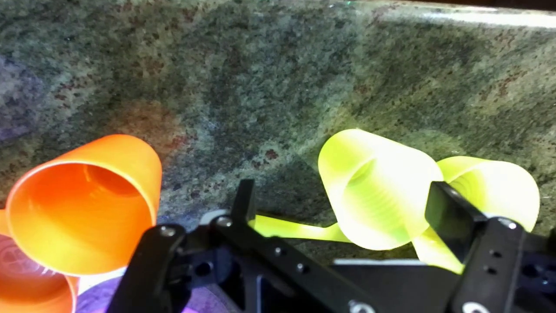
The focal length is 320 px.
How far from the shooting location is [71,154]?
0.184 m

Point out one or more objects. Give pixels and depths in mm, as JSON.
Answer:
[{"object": "knife", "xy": [299, 228], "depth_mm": 308}, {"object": "yellow cup", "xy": [386, 191], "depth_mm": 262}, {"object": "yellow bowl", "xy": [510, 187], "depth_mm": 293}]

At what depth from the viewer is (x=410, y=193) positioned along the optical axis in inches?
9.44

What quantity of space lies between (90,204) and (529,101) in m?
0.396

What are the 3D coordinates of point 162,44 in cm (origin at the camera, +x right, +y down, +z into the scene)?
(-8.6, -8.4, 23.4)

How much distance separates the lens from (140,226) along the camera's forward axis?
0.223 meters

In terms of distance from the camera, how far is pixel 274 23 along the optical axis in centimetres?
24.2

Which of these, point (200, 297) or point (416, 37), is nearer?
point (416, 37)

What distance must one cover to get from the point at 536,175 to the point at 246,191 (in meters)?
0.347

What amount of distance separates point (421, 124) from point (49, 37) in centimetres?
30.3

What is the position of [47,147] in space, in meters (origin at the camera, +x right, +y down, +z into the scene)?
(-0.179, -0.008, 0.246)

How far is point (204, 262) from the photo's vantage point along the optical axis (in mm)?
113

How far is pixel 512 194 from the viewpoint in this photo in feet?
0.972

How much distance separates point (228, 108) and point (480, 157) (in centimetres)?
25.2

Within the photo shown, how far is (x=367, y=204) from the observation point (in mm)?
263

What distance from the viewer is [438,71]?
0.278m

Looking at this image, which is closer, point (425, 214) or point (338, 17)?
point (425, 214)

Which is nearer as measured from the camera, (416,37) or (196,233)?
(196,233)
